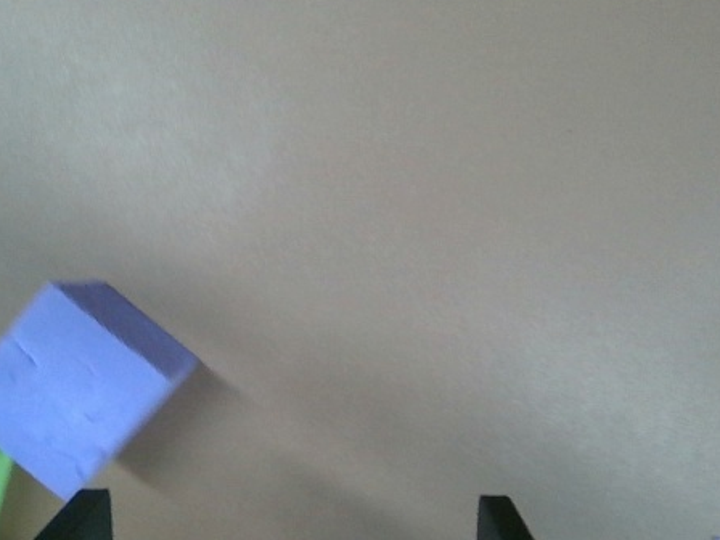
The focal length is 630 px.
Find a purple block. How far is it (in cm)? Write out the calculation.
Pixel: (81, 368)
Edges: (10, 328), (133, 434)
Size in pixels = sqrt((133 - 10)**2 + (434 - 328)**2) = 162 px
Real size ~ 6.1 cm
Distance = focal length * real size / size in pixels = 630 * 6.1 / 162 = 23.7 cm
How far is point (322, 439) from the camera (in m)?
0.298
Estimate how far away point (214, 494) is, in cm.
29.7
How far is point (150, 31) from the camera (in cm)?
28.4
